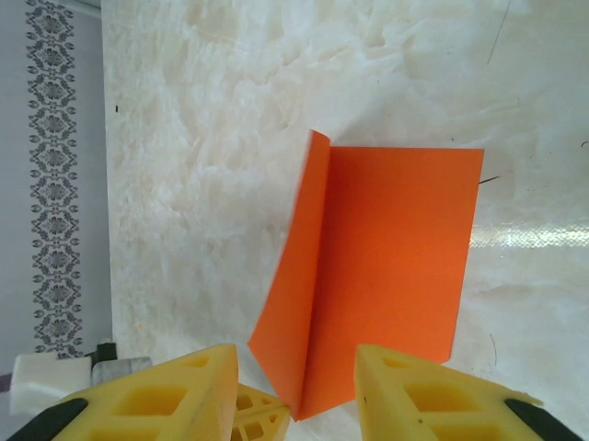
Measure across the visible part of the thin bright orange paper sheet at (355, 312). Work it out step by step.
True span ~ 15.6 cm
Opposite edges: (341, 403), (382, 148)
Span in pixels = sqrt((382 - 341)**2 + (403 - 148)**2) = 258 px
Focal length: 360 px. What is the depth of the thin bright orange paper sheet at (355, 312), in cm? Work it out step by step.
Distance = focal length * true span / span in pixels = 360 * 15.6 / 258 = 21.8 cm
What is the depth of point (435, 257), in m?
0.18
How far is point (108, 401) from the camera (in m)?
0.06
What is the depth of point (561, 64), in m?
0.14
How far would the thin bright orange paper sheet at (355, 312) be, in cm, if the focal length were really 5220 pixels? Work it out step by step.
Distance = focal length * true span / span in pixels = 5220 * 15.6 / 258 = 315.6 cm
